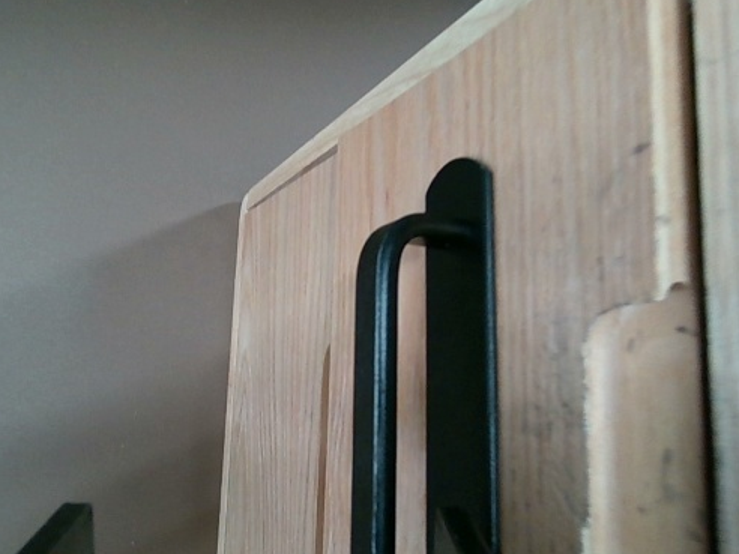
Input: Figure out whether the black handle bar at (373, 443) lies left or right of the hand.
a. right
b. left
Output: a
